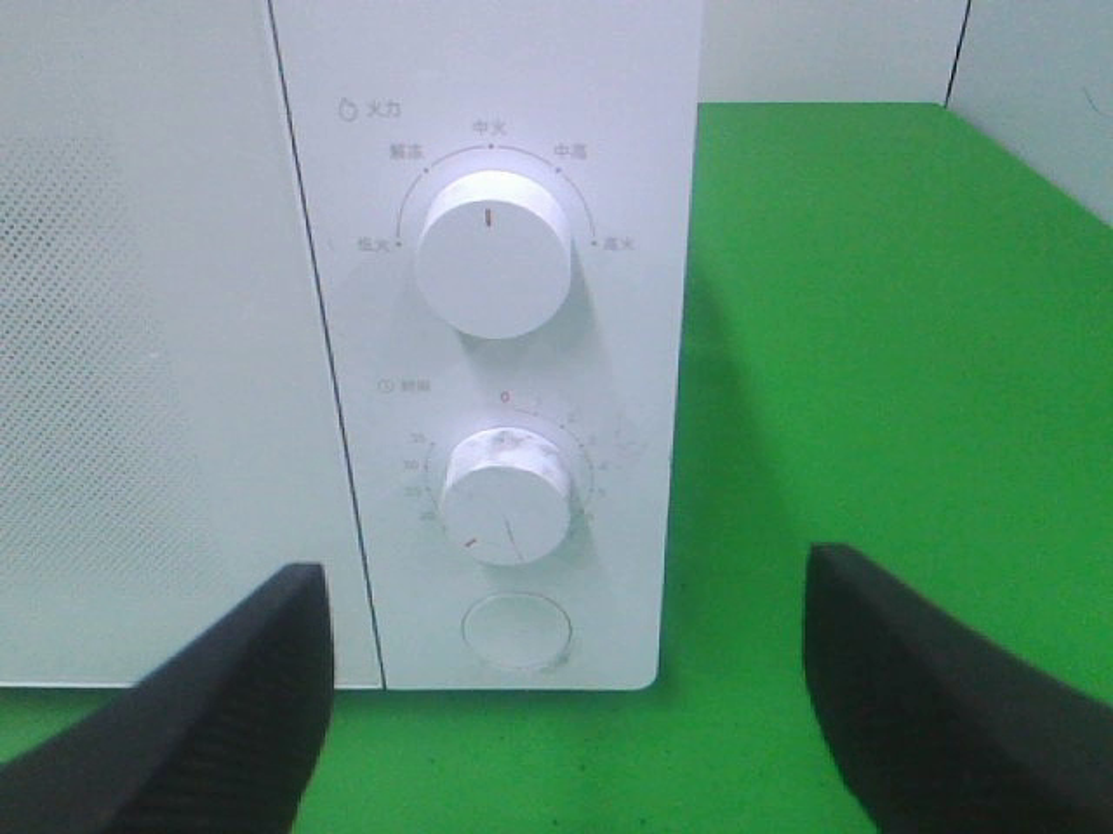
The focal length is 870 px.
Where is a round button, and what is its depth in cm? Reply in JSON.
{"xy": [515, 631], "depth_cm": 28.3}
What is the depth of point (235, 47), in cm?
19.2
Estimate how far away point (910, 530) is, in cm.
38.6
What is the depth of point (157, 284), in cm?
22.1
